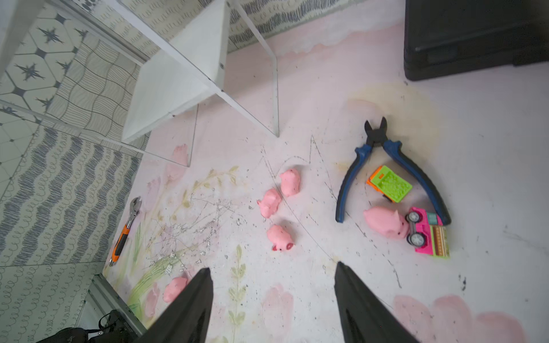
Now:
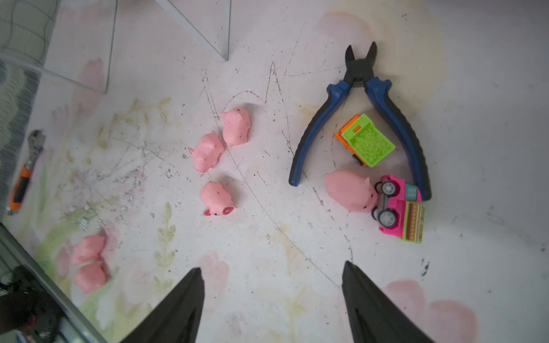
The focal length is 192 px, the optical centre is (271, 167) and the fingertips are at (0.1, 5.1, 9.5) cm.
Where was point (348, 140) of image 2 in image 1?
[376, 185]
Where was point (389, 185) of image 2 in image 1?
[413, 214]
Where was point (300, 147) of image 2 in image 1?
[341, 192]
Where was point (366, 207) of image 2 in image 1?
[400, 233]
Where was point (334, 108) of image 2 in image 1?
[362, 162]
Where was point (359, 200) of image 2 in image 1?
[393, 227]
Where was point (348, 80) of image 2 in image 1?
[369, 143]
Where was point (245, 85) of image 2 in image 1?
[293, 152]
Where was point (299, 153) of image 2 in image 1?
[340, 197]
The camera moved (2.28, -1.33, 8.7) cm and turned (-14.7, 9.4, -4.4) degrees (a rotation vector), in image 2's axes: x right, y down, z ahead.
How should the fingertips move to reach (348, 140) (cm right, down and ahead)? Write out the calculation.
Same point in image 1: (376, 185)
Lens distortion: small
Corrected for the turn = (376, 185) rotated by (14.7, -9.4, 4.4) degrees = (339, 142)
Disparity in x = 339 - 348 = -9 px, too small to triangulate
Estimated depth ≈ 16.9 cm
Right of the camera ≈ 6.8 cm
Down from the camera ≈ -2.2 cm
Offset = (right, down, depth) - fingertips = (6.8, -2.2, 16.9) - (0.1, 5.1, 9.5) = (6.7, -7.3, 7.4) cm
Would the fingertips close on that exact spot? no
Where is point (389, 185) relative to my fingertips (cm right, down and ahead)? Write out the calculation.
Same point in image 1: (413, 214)
Lens distortion: small
Corrected for the turn = (413, 214) rotated by (14.7, -9.4, 4.4) degrees = (364, 170)
Disparity in x = 364 - 389 = -25 px
Pixels from centre = 364 - 271 = 93 px
Depth = (focal length · move right - pixels from centre · move ahead) / disparity = (192 · 2.28 - 93 · 8.7) / (-25) = (437.76 - 809.1) / (-25) = -371.34 / (-25) = 14.9 cm
Right of the camera = (x - centre x) · depth / focal length = (389 - 271) · 14.9 / 192 = 9.2 cm
Down from the camera = (y - centre y) · depth / focal length = (185 - 167) · 14.9 / 192 = 1.4 cm
Offset = (right, down, depth) - fingertips = (9.2, 1.4, 14.9) - (0.1, 5.1, 9.5) = (9.1, -3.7, 5.4) cm
Would the fingertips close on that exact spot? no
